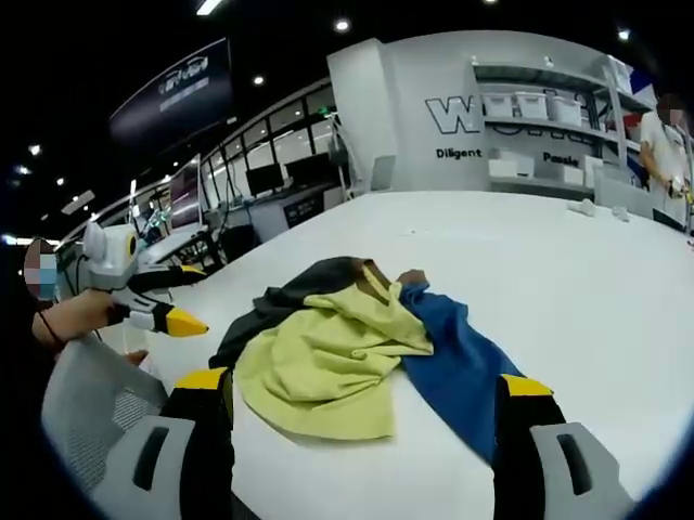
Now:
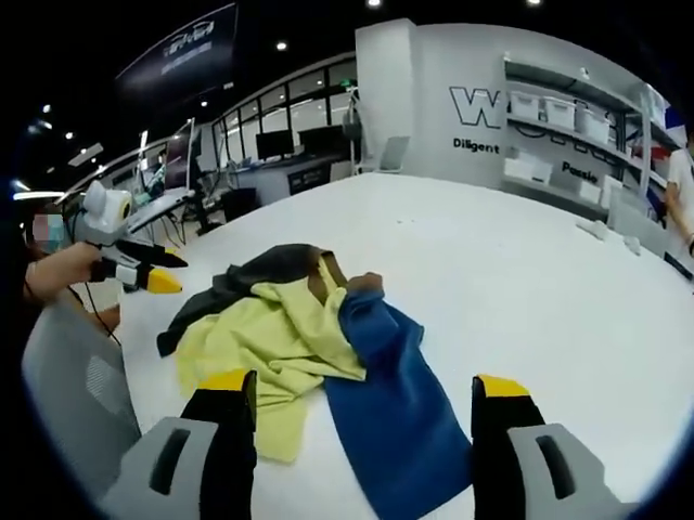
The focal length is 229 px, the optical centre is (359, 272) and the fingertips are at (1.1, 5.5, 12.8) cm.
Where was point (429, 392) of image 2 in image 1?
[488, 352]
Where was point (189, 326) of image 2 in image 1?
[246, 344]
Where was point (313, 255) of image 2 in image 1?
[356, 264]
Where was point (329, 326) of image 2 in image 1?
[400, 310]
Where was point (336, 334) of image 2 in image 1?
[408, 315]
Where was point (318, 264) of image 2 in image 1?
[363, 271]
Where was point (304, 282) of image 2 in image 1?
[353, 287]
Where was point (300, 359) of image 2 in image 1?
[376, 346]
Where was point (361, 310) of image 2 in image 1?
[418, 297]
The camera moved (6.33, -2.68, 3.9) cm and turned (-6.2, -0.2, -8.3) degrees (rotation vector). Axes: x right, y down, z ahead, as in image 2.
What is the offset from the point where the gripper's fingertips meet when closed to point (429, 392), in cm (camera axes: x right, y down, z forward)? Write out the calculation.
Match in image 1: (488, 352)
Lens distortion: noticeable, but triangulation still works here
Corrected for the turn = (488, 352) rotated by (6.2, 0.2, 8.3) degrees = (474, 342)
Disparity in y = 342 − 392 = -50 px
Pixels from centre = 342 − 272 = 70 px
Depth = (focal length × move down − pixels from centre × move ahead) ÷ disparity = (229 × (-2.68) − 70 × 3.9) ÷ (-50) = (-613.72 − 273) ÷ (-50) = -886.72 ÷ (-50) = 17.7 cm
Right of the camera ≈ 6.1 cm
Down from the camera ≈ 10.7 cm
Offset = (right, down, depth) − fingertips = (6.1, 10.7, 17.7) − (1.1, 5.5, 12.8) = (5.0, 5.2, 4.9) cm
Is that point where the fingertips would close? no
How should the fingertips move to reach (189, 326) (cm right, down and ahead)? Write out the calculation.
Match in image 1: (246, 344)
Lens distortion: too large to triangulate
Depth ≈ 22.2 cm
Right of the camera ≈ -21.3 cm
Down from the camera ≈ 6.8 cm
Offset = (right, down, depth) − fingertips = (-21.3, 6.8, 22.2) − (1.1, 5.5, 12.8) = (-22.4, 1.3, 9.4) cm
Is that point where the fingertips would close? no
